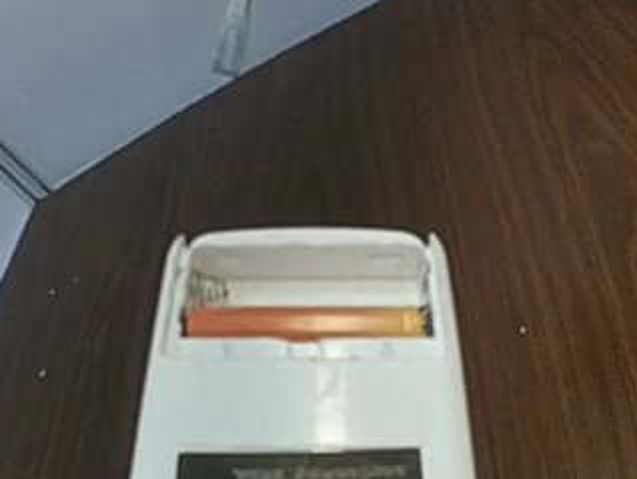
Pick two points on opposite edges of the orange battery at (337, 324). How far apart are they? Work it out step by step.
True size ≈ 4.3 cm
Opposite edges: (187, 324), (425, 324)
Apparent size = 425 - 187 = 238 px
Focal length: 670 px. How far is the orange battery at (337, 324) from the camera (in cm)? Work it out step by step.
Distance from the camera = focal length * true size / apparent size = 670 * 4.3 / 238 = 12.1 cm
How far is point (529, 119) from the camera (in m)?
0.391
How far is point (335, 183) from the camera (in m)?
0.465
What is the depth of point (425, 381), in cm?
10.7
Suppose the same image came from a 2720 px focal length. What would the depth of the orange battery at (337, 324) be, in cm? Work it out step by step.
Distance from the camera = focal length * true size / apparent size = 2720 * 4.3 / 238 = 49.1 cm
